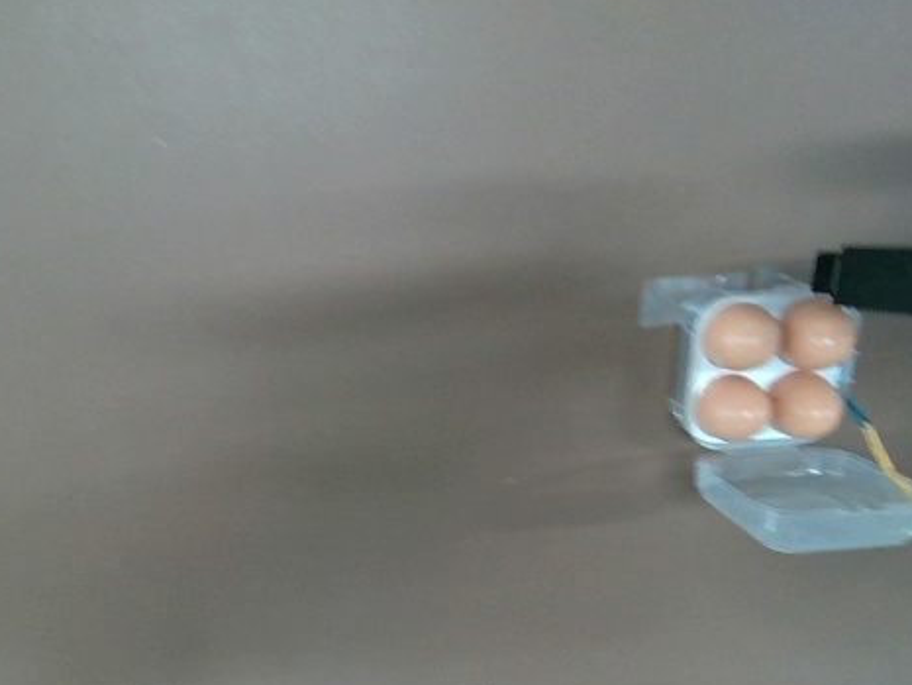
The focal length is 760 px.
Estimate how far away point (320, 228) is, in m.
0.458
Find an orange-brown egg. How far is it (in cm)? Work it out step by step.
Position in the image: (807, 399)
Edge pixels: (773, 404), (842, 404)
Apparent size = 842 - 773 = 69 px
True size ≈ 4.0 cm
Depth = focal length * true size / apparent size = 760 * 4.0 / 69 = 44.1 cm
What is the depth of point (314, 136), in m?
0.439
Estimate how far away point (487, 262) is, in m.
0.471
